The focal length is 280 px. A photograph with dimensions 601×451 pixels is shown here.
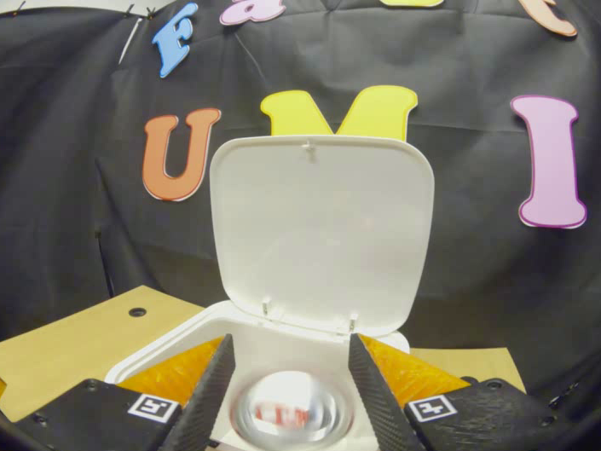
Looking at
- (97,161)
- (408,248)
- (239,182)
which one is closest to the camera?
(408,248)

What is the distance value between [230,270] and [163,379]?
0.177 meters

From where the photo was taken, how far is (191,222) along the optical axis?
2.233 feet

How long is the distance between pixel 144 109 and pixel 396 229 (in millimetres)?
901

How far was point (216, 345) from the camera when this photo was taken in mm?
125

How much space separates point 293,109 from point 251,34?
1.049ft

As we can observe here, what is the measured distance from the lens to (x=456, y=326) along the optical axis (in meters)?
0.472

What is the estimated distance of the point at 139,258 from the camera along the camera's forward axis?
0.786 metres

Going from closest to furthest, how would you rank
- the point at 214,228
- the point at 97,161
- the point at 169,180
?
the point at 214,228 → the point at 169,180 → the point at 97,161

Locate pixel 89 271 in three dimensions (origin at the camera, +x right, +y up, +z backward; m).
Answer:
(-0.801, -0.205, -0.785)

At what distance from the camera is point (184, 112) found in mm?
656

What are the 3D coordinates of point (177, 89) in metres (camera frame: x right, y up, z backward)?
(-0.369, 0.464, -0.658)

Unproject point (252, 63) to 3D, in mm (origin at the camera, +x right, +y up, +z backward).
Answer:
(-119, 461, -561)

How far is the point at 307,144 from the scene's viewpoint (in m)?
0.191

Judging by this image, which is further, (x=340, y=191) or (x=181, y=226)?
(x=181, y=226)

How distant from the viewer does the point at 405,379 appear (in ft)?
0.290

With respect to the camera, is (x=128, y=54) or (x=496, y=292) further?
(x=128, y=54)

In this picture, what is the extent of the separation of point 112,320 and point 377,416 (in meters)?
0.766

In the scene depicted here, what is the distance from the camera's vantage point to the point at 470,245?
1.429 ft

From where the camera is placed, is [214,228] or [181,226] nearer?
[214,228]

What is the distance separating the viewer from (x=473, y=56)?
370mm

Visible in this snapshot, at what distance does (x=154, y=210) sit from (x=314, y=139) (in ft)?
2.281

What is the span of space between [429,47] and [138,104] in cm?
89.1
